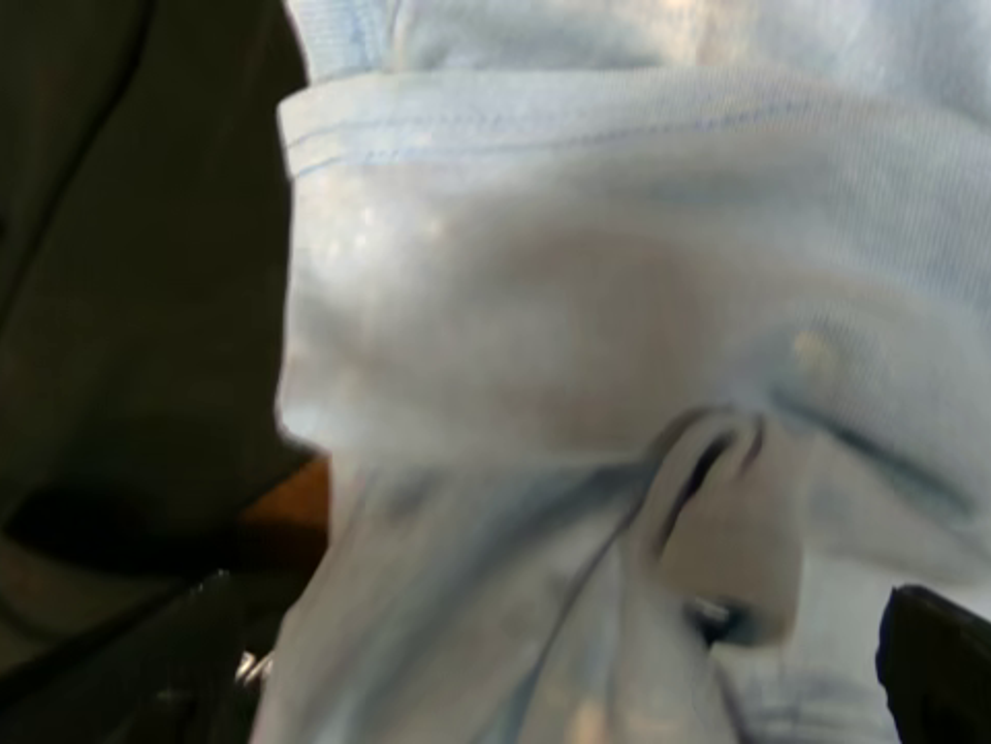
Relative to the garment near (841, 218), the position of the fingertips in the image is lower.
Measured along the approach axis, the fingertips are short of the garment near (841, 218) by 55 mm.
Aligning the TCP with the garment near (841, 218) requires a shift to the right.
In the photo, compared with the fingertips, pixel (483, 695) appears lower.
